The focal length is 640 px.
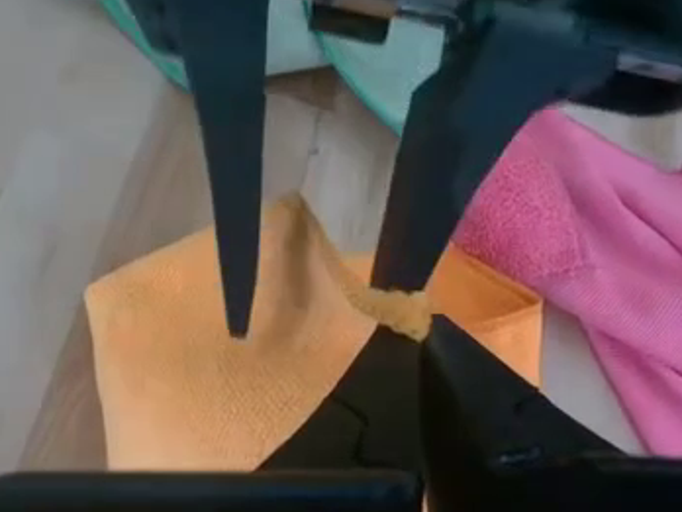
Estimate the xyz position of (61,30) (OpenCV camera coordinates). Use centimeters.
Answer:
(-12.7, -10.3, 28.5)

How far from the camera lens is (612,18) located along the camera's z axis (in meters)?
0.144

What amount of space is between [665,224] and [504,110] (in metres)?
0.258

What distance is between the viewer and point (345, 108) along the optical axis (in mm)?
325

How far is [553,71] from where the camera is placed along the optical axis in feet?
0.410

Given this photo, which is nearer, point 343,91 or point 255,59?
point 255,59

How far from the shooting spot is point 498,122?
131mm

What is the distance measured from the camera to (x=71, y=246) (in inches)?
10.29

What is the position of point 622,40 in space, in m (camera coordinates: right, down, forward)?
(0.065, -0.050, 0.145)

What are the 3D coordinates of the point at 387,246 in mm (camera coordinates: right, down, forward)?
(11, -2, 148)

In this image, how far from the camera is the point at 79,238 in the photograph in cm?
26.3

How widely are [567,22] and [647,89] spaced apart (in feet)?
0.150

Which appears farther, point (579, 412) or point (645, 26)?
point (579, 412)

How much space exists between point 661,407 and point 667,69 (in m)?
0.234

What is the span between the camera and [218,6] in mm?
117

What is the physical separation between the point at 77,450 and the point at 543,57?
8.45 inches

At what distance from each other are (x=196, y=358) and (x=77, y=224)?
0.121 m

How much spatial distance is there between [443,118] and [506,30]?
0.022 metres

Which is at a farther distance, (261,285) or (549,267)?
(549,267)

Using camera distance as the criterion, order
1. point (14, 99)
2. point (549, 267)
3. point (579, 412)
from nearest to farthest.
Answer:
point (14, 99)
point (549, 267)
point (579, 412)

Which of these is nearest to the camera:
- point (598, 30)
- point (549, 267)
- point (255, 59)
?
point (255, 59)

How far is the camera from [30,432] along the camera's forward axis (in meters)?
0.238

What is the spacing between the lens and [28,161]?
0.869ft
